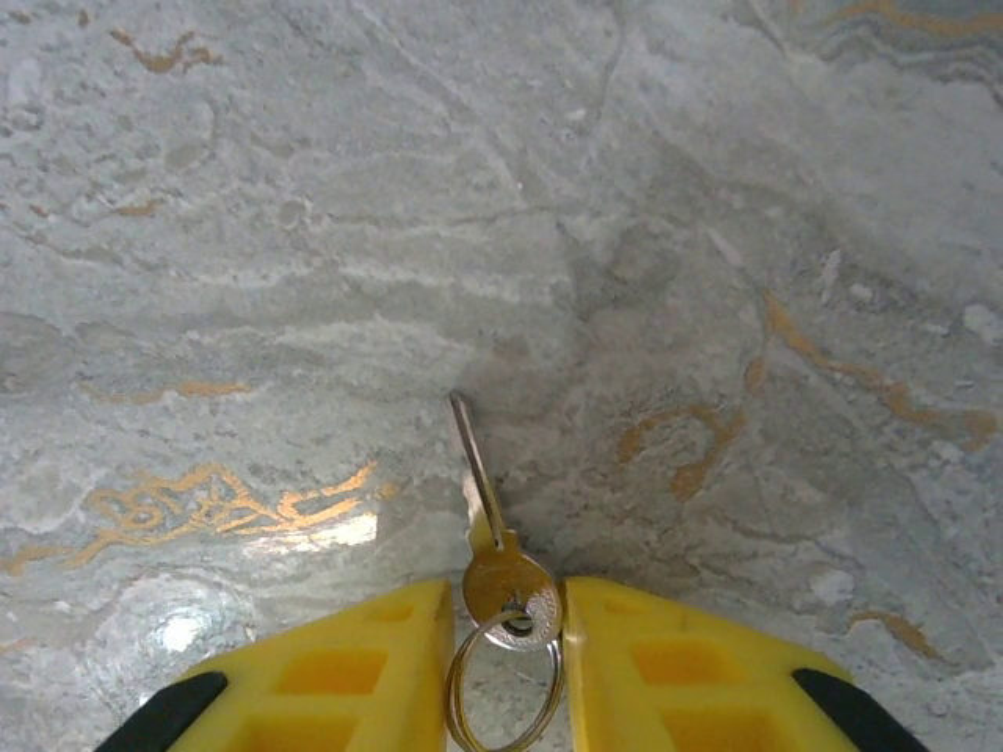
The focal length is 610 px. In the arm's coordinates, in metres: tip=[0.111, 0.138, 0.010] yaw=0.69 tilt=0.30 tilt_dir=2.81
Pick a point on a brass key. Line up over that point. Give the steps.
Brass key: at (478, 488)
Where the gripper would land: (510, 608)
Offset right in the image ≈ -0.005 m
Offset up in the image ≈ 0.019 m
Image right, in the arm's axes = (cos(yaw), sin(yaw)) = (cos(0.69), sin(0.69)) = (0.771, 0.637)
Image up, in the arm's axes = (-sin(yaw), cos(yaw)) = (-0.637, 0.771)
Move = offset right · image right + offset up · image up = -0.005 · (0.771, 0.637) + 0.019 · (-0.637, 0.771) = (-0.016, 0.011) m
Target = tip + move = (0.111, 0.138) + (-0.016, 0.011) = (0.095, 0.149) m
Distance to move = √((-0.016)² + 0.011²) = 0.019 m
Lined up before the move (within 0.02 m)? 0.019 < 0.02, so yes
